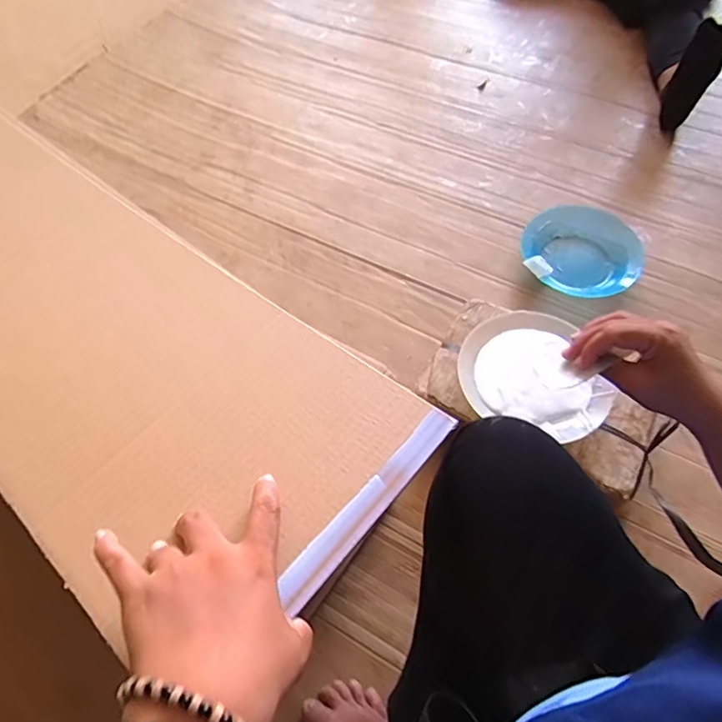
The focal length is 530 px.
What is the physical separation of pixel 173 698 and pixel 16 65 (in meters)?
1.54

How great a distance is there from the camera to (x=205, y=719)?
22.5 cm

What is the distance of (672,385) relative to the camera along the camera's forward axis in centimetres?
44.8

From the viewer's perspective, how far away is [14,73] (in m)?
1.26

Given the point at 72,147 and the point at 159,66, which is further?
the point at 159,66

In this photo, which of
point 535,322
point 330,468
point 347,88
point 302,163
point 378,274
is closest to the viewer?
point 330,468

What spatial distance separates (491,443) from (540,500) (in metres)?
0.07

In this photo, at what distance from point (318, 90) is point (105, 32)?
0.59 meters

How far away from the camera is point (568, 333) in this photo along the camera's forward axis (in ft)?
2.63

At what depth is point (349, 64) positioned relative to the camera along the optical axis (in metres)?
1.33

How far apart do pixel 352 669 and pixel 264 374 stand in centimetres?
45.0

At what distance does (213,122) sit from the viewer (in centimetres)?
122.4

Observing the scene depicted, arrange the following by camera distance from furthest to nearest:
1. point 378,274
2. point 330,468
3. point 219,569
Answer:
point 378,274 > point 330,468 > point 219,569

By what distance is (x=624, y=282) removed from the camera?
0.90m

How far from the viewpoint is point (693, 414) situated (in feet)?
1.47

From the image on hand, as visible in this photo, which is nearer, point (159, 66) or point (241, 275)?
point (241, 275)

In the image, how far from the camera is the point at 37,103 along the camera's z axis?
4.000ft

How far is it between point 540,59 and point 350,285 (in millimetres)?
802

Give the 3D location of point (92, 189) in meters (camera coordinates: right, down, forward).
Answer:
(-0.305, -0.195, 0.601)

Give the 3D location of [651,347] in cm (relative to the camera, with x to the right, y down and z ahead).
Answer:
(24.4, -1.2, 44.4)

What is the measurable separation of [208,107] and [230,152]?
17.0 centimetres

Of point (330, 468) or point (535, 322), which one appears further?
point (535, 322)

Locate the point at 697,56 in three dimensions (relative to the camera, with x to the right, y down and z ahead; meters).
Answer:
(0.658, -0.596, 1.036)
